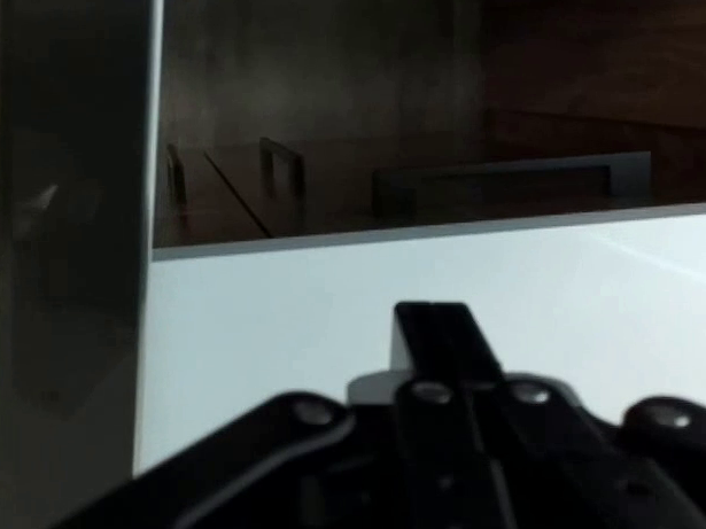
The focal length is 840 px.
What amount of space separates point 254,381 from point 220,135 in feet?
2.92

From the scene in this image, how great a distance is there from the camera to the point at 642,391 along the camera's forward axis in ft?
1.93

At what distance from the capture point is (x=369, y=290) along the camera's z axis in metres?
0.52

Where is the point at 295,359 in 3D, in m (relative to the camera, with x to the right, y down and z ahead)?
(-0.036, 0.059, 0.522)

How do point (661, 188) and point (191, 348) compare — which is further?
point (661, 188)

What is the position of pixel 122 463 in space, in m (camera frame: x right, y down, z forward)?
(-0.058, 0.050, 0.205)

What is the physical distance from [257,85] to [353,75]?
159 mm

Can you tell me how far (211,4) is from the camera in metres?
1.30

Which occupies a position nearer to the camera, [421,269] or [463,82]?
[421,269]

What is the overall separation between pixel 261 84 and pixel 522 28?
1.338 feet

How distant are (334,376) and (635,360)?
0.21m

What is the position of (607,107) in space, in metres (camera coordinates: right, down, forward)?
(0.294, -0.184, 1.018)

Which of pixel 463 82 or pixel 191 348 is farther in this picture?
pixel 463 82

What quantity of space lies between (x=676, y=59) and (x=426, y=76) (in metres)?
0.57

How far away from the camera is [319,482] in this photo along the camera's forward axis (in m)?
0.12

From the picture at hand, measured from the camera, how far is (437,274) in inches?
20.99

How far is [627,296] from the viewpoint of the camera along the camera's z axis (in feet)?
1.87

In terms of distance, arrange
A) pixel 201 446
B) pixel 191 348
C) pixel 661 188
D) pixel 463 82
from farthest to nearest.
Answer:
1. pixel 463 82
2. pixel 661 188
3. pixel 191 348
4. pixel 201 446

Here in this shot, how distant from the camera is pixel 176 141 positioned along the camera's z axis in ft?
4.37

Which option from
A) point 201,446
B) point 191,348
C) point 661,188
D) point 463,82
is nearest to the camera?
point 201,446

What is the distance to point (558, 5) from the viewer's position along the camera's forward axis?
3.732ft

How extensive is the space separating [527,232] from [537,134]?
68.6 centimetres

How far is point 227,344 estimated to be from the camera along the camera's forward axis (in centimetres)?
50.8
